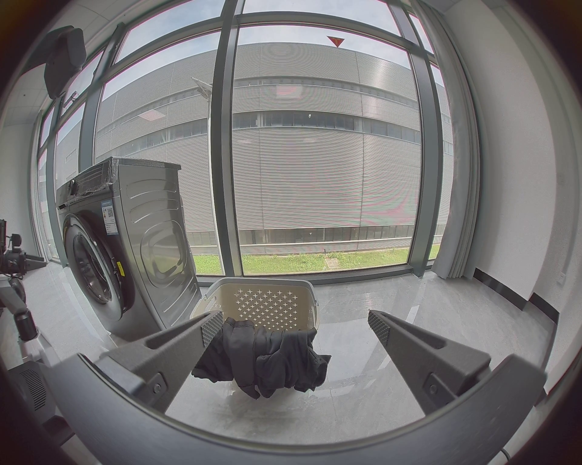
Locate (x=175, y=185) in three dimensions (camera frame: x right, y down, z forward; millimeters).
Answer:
(-548, -221, 621)

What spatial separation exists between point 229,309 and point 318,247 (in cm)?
72.1

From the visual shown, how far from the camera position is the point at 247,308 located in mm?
621

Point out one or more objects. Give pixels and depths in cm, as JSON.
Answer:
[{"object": "basket", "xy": [267, 303], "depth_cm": 60.9}]

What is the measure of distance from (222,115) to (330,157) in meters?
0.689

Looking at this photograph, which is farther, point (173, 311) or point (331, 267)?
point (331, 267)

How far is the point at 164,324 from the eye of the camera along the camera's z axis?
1.554 ft

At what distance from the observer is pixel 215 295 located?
532 mm

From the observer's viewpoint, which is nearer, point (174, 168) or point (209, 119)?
point (174, 168)

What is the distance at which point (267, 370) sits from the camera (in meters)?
0.314

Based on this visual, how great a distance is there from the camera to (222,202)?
2.696 feet

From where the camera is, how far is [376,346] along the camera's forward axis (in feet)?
1.917

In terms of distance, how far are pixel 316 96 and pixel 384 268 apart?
1.373 meters

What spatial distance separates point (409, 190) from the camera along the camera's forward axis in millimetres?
1032

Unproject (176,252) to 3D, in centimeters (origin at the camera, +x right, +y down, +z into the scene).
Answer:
(-53.5, 9.4, 63.4)

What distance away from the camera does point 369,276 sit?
3.702 feet

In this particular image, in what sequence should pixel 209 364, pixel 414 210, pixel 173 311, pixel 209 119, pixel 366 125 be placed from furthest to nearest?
pixel 414 210 → pixel 366 125 → pixel 209 119 → pixel 173 311 → pixel 209 364

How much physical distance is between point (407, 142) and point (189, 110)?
156.0 cm
